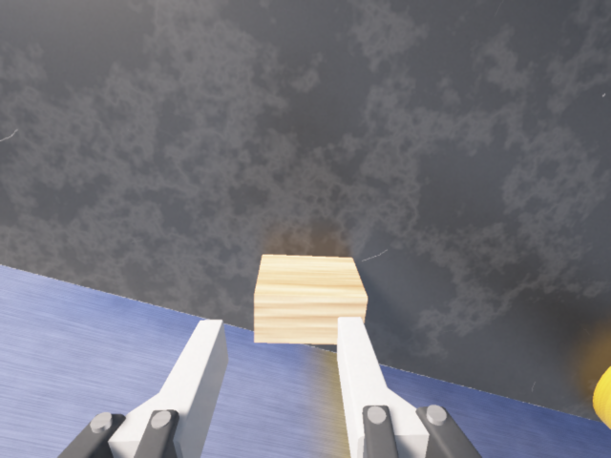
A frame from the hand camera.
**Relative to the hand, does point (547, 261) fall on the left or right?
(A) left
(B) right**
(B)

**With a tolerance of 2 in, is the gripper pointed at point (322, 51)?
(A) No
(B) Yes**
(A)

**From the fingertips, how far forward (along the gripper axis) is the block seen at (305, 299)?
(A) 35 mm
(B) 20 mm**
(B)

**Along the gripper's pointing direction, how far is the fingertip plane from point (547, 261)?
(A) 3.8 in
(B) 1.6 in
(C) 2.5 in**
(C)

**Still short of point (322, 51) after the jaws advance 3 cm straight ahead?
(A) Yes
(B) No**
(A)

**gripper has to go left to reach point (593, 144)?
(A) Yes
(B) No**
(B)

